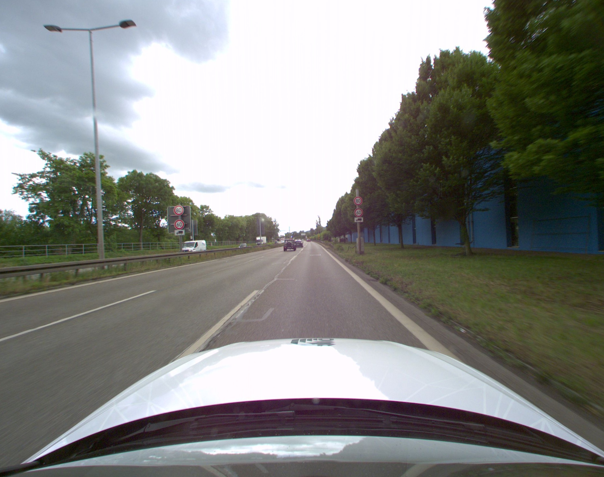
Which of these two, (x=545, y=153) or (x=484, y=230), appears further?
(x=484, y=230)

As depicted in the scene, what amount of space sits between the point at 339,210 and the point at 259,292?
59.0 m

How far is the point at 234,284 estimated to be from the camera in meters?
9.29

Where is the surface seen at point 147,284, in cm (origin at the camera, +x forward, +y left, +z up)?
(955, 549, -163)

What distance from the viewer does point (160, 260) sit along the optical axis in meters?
16.1

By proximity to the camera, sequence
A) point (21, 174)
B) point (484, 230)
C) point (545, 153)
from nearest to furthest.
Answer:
point (545, 153) → point (484, 230) → point (21, 174)

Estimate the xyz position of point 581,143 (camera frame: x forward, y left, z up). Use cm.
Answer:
(586, -642, 215)

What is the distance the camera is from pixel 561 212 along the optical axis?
1556cm

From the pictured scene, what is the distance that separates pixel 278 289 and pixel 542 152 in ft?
24.6

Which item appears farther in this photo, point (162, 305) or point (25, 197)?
point (25, 197)

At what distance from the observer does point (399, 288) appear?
309 inches

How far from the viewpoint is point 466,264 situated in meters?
11.2

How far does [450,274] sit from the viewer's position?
8.89 meters

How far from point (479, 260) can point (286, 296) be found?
10551 millimetres

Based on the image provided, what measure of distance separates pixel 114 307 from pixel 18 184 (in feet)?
127

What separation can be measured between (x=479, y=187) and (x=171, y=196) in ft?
151

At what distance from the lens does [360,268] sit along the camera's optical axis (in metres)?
13.9

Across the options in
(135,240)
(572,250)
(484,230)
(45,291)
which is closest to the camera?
(45,291)

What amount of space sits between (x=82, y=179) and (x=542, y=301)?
143 feet

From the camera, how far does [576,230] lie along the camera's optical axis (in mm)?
14722

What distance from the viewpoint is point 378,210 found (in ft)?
90.7

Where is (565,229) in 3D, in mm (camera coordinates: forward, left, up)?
(15365, -15843, 536)

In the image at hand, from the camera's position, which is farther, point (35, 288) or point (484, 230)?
point (484, 230)
